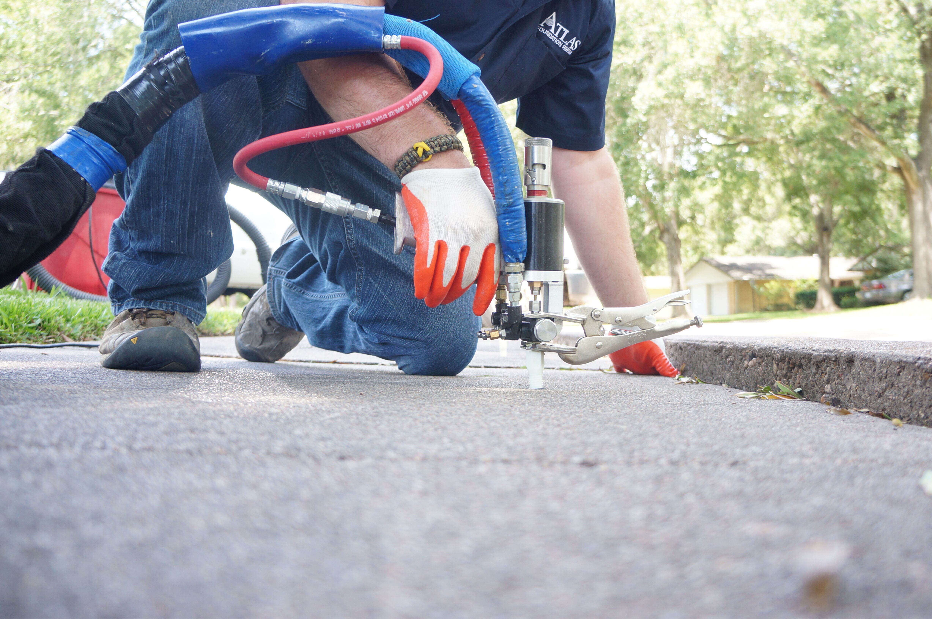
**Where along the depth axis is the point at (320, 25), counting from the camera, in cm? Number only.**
132

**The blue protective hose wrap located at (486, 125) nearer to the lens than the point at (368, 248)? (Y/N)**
Y

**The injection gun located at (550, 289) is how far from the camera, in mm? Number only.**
1339

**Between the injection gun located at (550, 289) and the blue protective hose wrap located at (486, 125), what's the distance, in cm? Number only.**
27

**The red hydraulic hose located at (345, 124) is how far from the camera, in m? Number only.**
1.29

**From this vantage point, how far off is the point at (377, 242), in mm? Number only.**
1806

